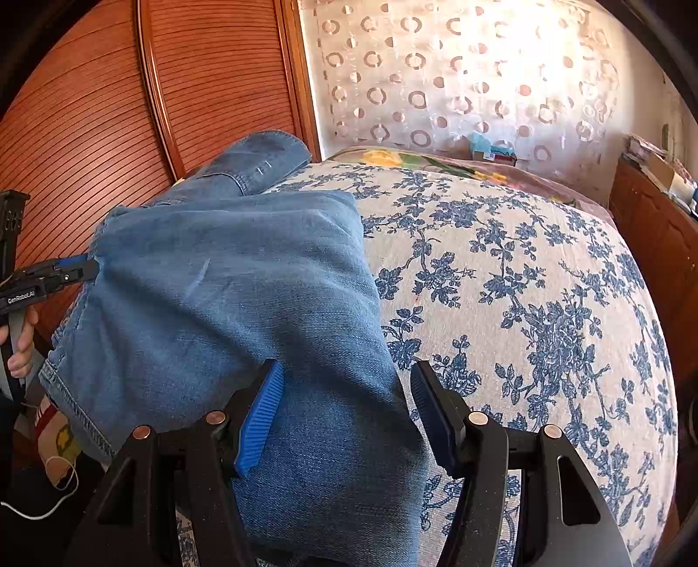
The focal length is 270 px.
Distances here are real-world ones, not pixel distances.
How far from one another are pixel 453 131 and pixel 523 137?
21.10 inches

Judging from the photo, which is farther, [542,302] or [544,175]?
[544,175]

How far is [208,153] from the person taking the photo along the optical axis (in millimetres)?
814

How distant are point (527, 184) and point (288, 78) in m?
1.254

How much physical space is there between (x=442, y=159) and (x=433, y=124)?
705 millimetres

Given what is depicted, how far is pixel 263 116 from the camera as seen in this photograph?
3.198ft

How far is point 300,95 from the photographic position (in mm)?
1094

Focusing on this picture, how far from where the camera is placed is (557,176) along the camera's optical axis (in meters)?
1.410

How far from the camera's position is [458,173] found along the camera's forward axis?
3.732 feet

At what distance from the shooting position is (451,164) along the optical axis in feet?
3.995

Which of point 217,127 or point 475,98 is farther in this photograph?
point 475,98

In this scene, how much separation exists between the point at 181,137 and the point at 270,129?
467 millimetres

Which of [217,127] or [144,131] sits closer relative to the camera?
[144,131]

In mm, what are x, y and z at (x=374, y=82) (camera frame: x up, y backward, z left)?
(1657, -1615, -207)

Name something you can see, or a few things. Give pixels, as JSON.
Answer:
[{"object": "bed", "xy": [524, 284]}]

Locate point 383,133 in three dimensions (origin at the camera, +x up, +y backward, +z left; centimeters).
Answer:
(132.8, -191.3, -29.4)

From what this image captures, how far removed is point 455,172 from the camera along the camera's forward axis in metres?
1.150

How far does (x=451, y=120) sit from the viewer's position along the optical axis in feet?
5.242
